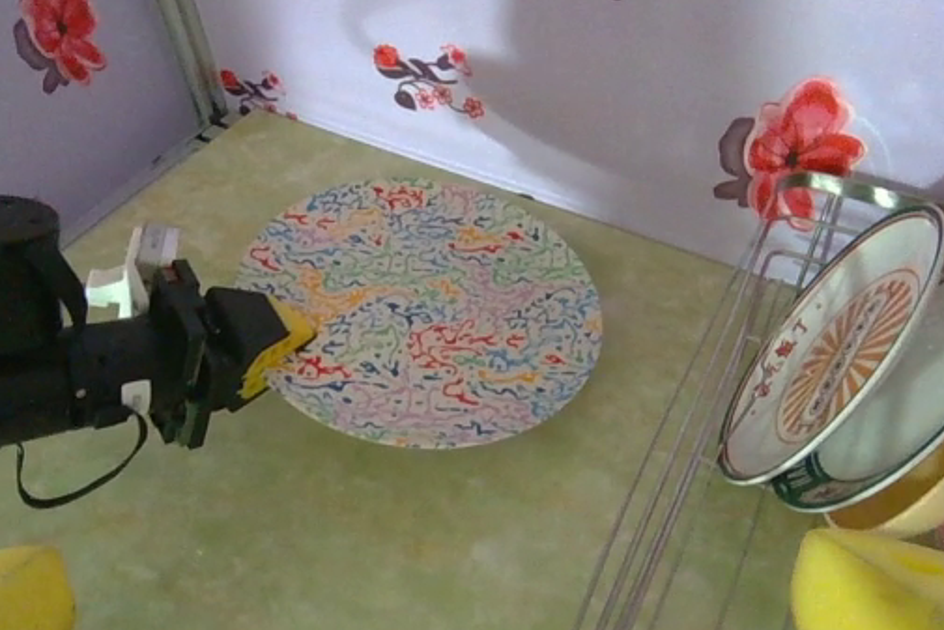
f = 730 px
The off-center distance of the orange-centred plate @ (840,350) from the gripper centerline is 234 millimeters to the right.
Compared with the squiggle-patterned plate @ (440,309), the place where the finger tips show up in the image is lower.
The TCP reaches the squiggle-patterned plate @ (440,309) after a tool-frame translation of 14 millimeters to the right, 154 millimeters down and 387 millimeters forward.
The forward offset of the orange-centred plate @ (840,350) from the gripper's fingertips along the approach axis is 281 millimeters.
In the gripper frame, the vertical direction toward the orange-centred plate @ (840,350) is down.
